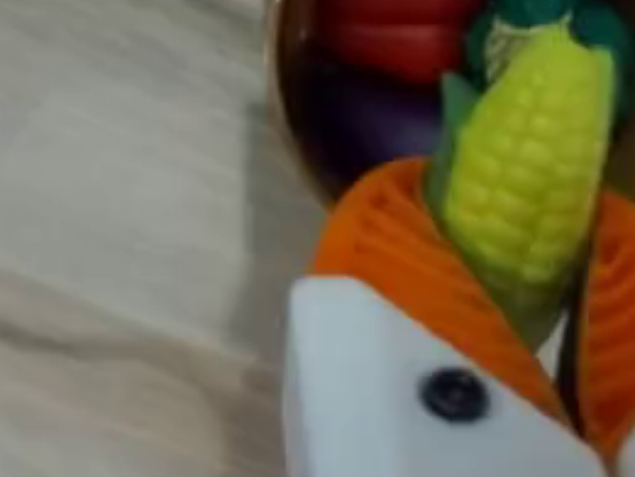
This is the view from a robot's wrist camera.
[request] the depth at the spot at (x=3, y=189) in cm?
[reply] 35.5 cm
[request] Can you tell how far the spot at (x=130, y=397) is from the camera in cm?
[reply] 37.2 cm
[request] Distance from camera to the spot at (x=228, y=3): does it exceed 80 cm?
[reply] No
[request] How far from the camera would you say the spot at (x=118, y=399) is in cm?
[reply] 37.2 cm
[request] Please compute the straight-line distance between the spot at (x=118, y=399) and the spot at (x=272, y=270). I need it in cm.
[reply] 8.4 cm
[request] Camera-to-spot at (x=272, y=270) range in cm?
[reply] 37.2 cm
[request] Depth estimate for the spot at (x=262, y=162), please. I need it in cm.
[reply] 36.5 cm
